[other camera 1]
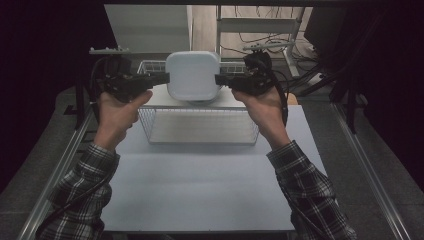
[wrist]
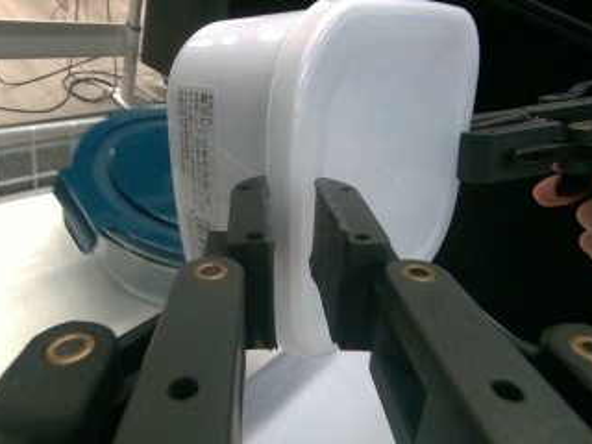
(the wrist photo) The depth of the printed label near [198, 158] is 151 millimetres.
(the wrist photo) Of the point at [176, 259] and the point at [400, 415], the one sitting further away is the point at [176, 259].
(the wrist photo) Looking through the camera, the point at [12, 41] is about 1387 millimetres away.
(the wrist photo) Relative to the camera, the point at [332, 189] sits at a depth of 108 millimetres.
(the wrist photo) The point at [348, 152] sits 161 millimetres from the camera.
